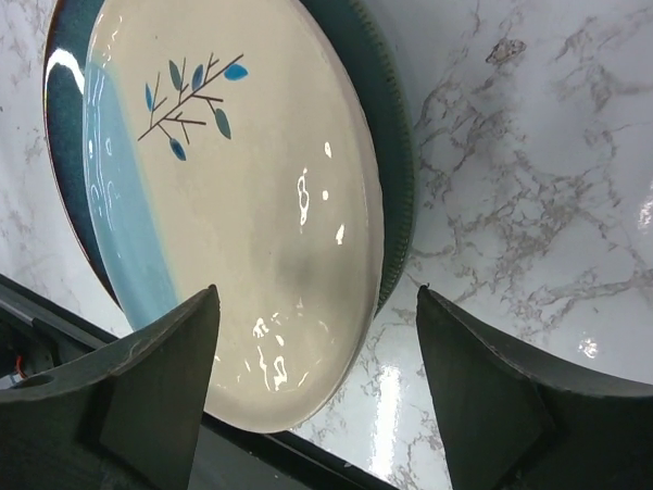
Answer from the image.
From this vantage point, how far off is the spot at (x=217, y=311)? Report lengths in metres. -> Maybe 0.146 m.
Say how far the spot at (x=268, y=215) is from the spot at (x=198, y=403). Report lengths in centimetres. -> That's roughly 7.5 cm.
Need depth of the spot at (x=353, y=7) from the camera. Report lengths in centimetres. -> Around 15.2 cm.
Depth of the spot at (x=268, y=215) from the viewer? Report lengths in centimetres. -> It's roughly 16.8 cm from the lens.
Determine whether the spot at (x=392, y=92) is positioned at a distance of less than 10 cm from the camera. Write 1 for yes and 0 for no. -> 0
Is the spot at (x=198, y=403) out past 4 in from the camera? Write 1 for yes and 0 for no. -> 1
